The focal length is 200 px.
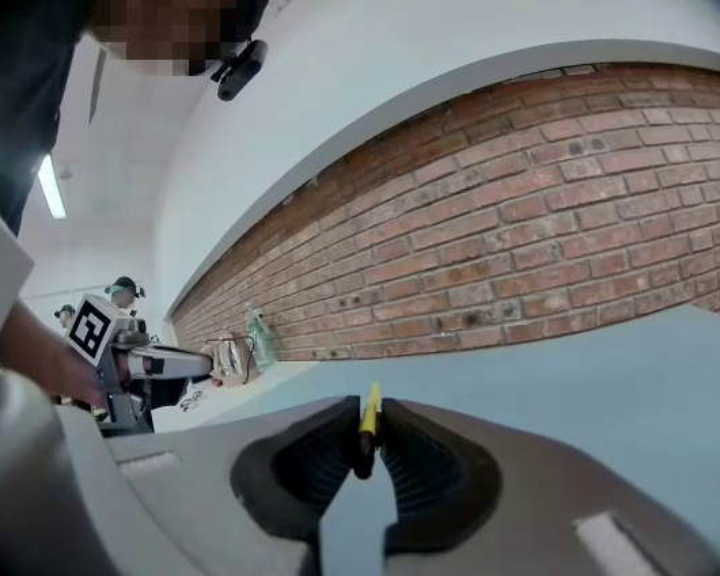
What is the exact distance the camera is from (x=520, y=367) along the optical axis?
322mm

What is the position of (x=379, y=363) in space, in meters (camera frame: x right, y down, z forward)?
(0.059, 0.229, 0.599)

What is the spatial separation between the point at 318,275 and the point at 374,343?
12.40 inches

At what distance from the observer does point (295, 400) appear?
47.4 cm

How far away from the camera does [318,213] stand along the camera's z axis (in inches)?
28.34

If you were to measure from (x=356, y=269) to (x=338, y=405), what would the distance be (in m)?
0.574

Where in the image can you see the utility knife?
(368, 420)

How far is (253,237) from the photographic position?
0.962m

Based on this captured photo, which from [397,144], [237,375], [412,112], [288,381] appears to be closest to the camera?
[412,112]

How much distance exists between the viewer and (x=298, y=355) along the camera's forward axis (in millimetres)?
865

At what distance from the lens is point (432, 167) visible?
496 millimetres

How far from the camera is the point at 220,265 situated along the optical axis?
47.58 inches

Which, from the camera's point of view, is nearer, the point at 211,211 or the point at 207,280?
the point at 211,211

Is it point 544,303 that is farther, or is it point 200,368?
point 544,303

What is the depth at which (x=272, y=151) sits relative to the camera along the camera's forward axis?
24.85 inches

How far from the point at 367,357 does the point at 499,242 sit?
0.521m

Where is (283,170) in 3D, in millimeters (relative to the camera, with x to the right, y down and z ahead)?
(-249, -382, 606)

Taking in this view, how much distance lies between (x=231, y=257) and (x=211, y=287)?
1.481 ft
